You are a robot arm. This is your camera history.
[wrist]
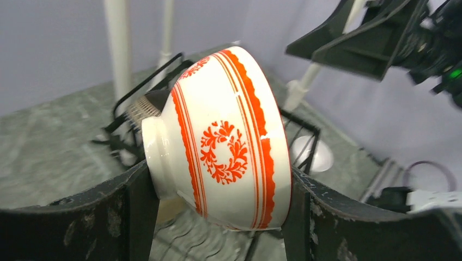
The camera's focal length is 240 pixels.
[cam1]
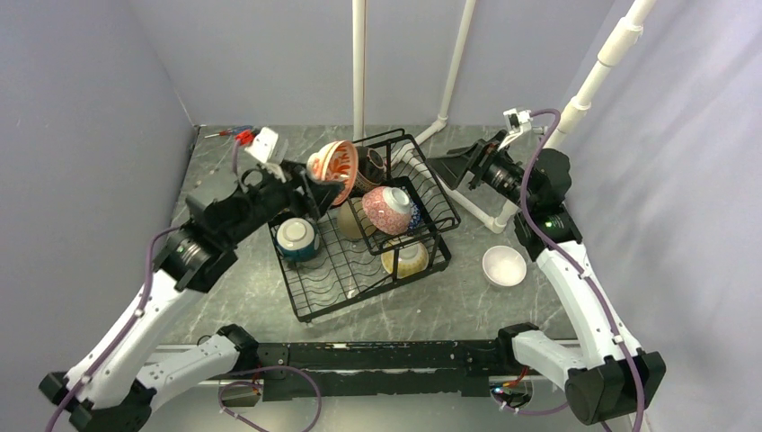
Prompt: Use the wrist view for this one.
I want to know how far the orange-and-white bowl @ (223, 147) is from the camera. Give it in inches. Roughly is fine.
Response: 4

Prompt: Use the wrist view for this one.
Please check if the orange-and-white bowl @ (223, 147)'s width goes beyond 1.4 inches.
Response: yes

